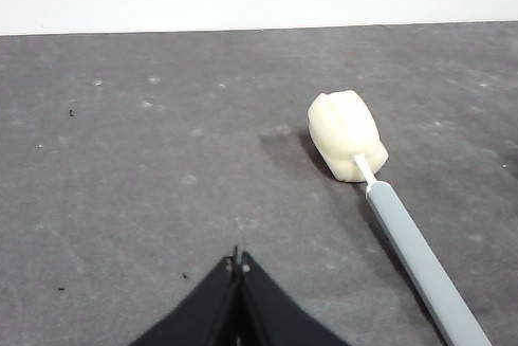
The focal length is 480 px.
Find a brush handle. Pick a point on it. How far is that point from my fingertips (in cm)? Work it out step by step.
Where the fingertips would meet: pixel (237, 268), depth ≈ 13.3 cm
Brush handle: pixel (463, 333), depth ≈ 25.6 cm
Ahead = object depth - fingertip depth = 25.6 - 13.3 = 12.3 cm
Right of the fingertips ≈ 12.0 cm
Down from the fingertips ≈ 6.0 cm
Straight-line distance = √(ahead² + right² + down²) = √(12.3² + 12.0² + 6.0²) = 18.2 cm
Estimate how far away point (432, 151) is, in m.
0.455
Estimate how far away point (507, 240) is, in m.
0.345
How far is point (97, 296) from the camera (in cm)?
28.0
